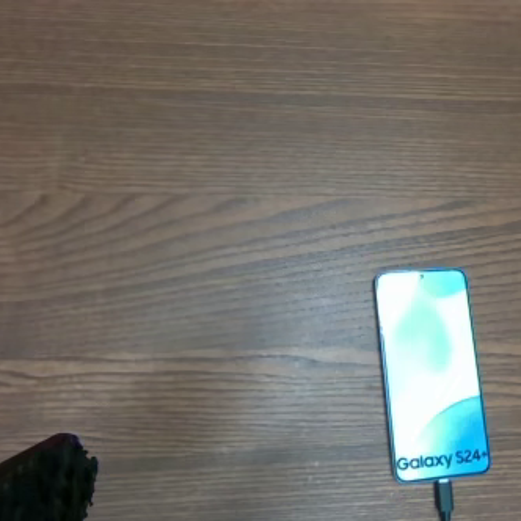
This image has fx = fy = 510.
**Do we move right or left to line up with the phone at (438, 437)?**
right

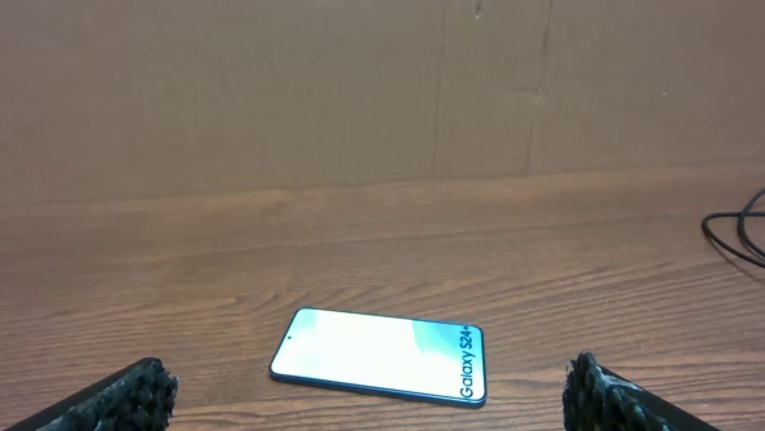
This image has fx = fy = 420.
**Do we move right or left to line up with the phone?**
right

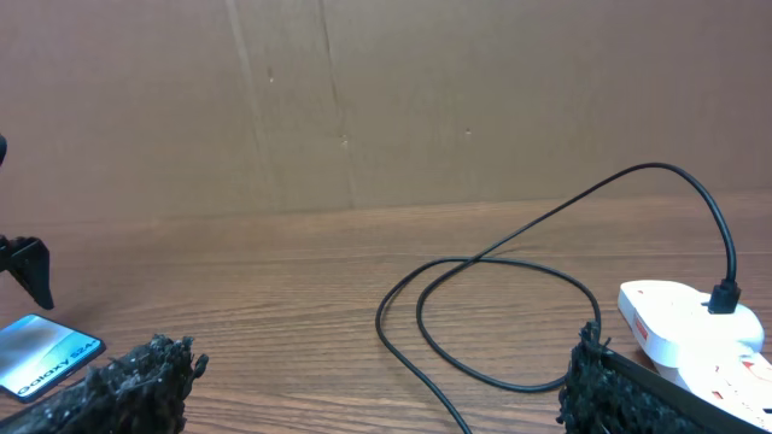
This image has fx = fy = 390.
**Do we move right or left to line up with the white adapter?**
right

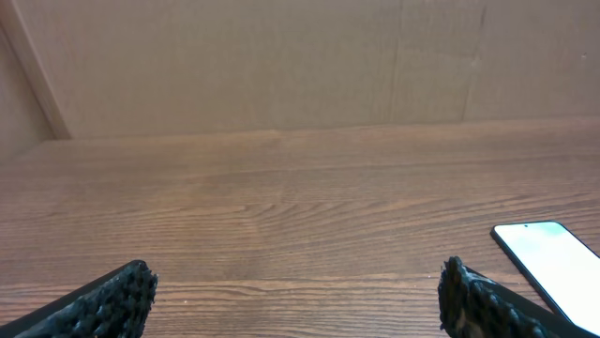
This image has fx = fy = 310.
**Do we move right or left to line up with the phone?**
right

